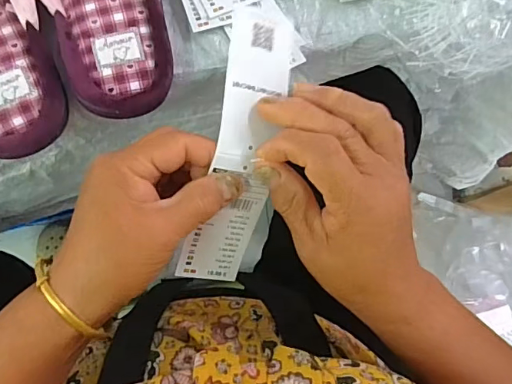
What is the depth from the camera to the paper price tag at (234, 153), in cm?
30.9
